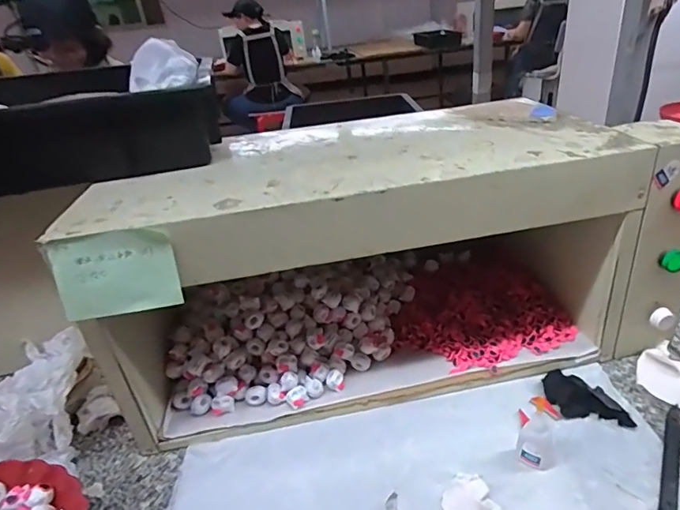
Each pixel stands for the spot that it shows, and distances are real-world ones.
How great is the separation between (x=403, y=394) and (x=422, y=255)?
0.293m

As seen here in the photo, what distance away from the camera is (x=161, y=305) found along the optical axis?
0.436 metres

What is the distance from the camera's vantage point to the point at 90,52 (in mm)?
1237

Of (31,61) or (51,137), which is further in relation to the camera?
(31,61)

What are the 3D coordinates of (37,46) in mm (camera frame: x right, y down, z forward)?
(-738, -511, 1186)

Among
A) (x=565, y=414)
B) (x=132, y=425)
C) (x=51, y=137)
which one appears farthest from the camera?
(x=51, y=137)

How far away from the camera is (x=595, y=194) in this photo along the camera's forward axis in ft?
1.502

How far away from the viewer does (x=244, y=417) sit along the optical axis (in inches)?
22.38

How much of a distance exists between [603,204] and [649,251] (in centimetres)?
9.4

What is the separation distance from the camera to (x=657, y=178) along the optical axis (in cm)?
45.7

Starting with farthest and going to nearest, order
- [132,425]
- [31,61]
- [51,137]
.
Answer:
[31,61] → [51,137] → [132,425]

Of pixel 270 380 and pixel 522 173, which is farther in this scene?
pixel 270 380

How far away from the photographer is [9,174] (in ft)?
2.355

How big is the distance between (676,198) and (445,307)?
324 millimetres

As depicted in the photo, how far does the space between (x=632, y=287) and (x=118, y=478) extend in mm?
637

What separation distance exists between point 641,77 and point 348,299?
454 millimetres

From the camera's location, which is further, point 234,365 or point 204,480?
point 234,365

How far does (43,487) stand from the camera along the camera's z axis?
1.641 ft

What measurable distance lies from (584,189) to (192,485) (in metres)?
0.519

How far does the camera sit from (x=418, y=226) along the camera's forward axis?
462mm

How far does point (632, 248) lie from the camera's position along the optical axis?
19.59 inches

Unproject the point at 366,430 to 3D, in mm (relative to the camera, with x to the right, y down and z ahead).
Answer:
(31, 203, 527)

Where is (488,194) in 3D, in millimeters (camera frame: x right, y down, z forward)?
(148, -60, 446)
